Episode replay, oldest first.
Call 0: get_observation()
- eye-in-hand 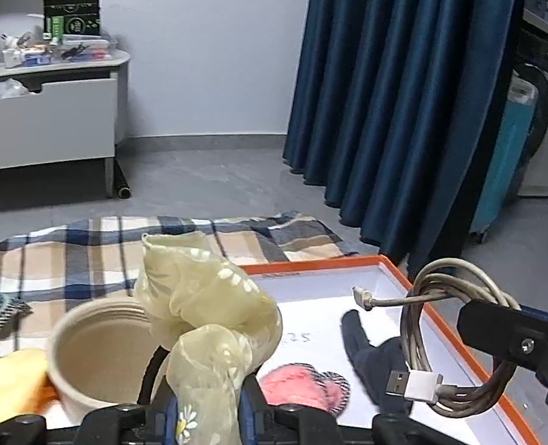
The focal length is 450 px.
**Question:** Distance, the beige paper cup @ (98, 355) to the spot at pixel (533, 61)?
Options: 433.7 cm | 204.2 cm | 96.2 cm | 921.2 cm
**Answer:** 204.2 cm

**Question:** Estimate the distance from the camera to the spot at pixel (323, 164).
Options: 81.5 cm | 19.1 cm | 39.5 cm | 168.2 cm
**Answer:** 168.2 cm

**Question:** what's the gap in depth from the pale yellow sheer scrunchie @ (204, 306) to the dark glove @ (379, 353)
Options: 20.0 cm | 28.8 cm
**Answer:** 20.0 cm

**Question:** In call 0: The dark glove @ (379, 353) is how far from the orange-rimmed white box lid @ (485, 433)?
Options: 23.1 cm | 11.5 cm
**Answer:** 11.5 cm

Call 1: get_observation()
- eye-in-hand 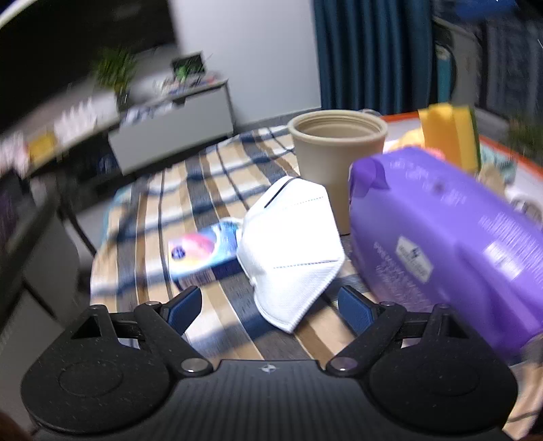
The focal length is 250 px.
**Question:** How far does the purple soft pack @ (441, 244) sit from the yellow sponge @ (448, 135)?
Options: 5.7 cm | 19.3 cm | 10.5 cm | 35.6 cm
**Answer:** 19.3 cm

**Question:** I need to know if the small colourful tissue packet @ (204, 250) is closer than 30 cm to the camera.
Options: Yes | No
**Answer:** Yes

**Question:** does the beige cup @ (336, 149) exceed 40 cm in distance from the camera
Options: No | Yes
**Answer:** No

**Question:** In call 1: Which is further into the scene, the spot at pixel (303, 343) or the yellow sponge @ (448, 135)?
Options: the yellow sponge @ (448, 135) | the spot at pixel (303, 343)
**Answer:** the yellow sponge @ (448, 135)

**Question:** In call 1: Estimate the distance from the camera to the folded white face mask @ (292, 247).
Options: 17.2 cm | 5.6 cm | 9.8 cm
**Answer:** 17.2 cm

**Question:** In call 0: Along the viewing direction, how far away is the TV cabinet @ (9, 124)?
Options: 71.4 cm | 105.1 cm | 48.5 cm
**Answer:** 105.1 cm

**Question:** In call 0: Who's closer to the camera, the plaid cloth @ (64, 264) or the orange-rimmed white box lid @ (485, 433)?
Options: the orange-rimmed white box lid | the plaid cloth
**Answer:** the orange-rimmed white box lid

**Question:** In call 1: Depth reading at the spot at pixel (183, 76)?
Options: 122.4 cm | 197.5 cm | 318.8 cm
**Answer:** 122.4 cm

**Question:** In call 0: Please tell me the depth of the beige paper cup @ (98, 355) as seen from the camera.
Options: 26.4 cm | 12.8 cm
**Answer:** 26.4 cm

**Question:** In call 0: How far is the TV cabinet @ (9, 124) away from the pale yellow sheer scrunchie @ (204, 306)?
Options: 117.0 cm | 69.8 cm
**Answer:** 117.0 cm

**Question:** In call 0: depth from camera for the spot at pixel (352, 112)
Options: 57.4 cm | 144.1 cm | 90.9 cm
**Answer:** 144.1 cm

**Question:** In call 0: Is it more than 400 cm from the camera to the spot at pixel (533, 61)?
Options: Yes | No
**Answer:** No

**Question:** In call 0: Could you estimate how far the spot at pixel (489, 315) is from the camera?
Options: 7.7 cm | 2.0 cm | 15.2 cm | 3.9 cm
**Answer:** 15.2 cm

